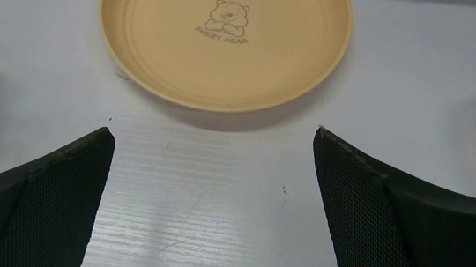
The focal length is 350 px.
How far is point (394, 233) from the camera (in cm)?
7.6
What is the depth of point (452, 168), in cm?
23.9
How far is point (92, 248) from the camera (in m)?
0.207
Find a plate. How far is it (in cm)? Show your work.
Location: (226, 16)
Opposite edges: (100, 16), (351, 16)
Span in pixels = 351 − 100 = 251 px
True span ≈ 19.3 cm
Depth = focal length × true span / span in pixels = 350 × 19.3 / 251 = 26.9 cm
